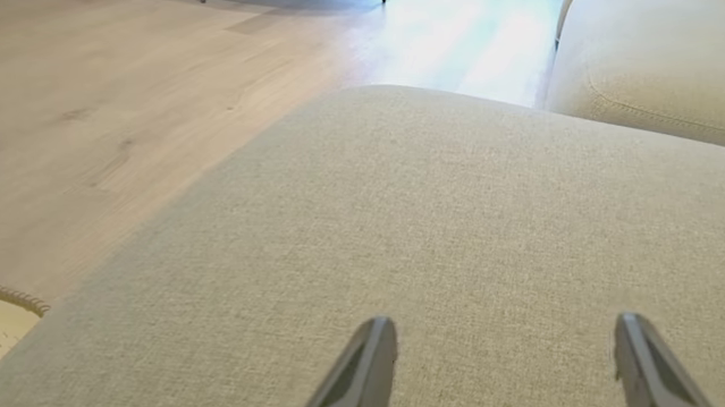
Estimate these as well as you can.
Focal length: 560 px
front-most of the point at 73,254, the point at 220,34	the point at 73,254
true distance the point at 73,254 to the point at 645,88	86 centimetres
camera distance the point at 1,197 minus the point at 117,372	81 centimetres
camera depth of the point at 645,88	65 centimetres
the point at 220,34 / the point at 117,372 distance	168 centimetres
straight-line distance the point at 1,197 to the point at 635,147	102 centimetres
